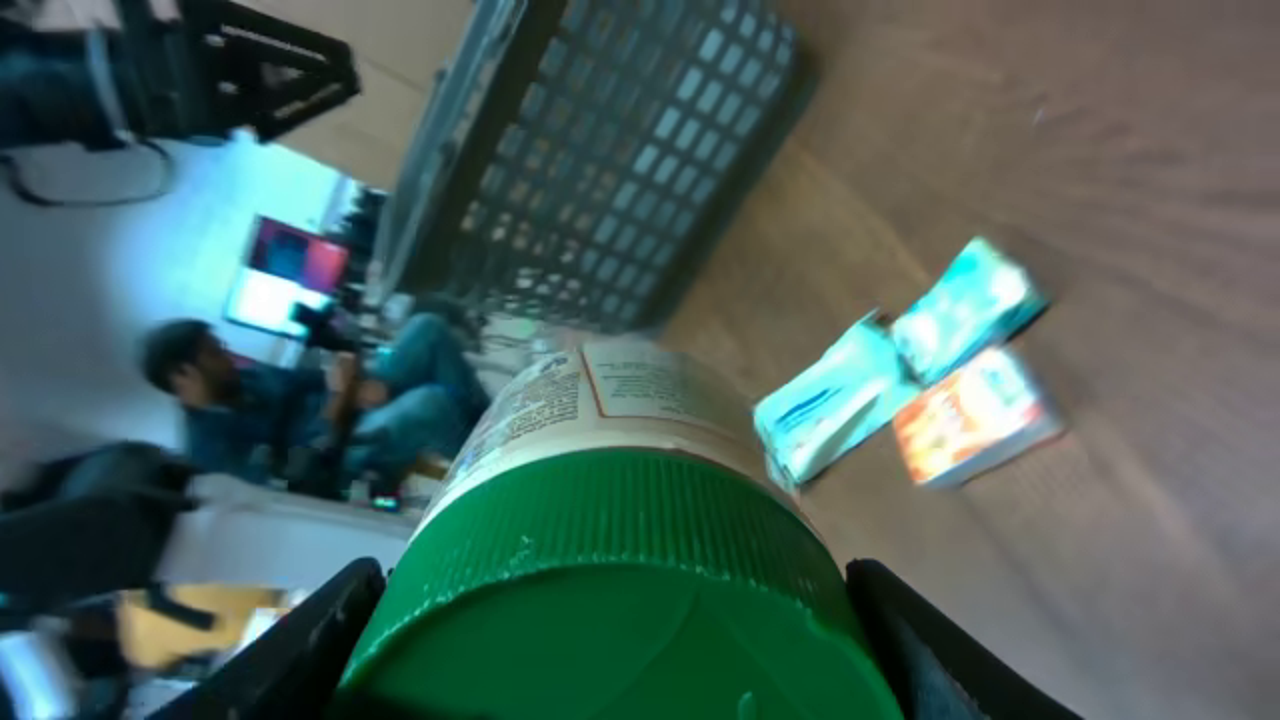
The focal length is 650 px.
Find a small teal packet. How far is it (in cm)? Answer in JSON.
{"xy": [985, 301], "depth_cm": 35.6}
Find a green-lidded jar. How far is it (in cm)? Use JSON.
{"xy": [615, 589], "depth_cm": 5.7}
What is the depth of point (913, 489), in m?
0.388
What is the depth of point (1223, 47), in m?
0.324
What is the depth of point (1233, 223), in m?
0.296
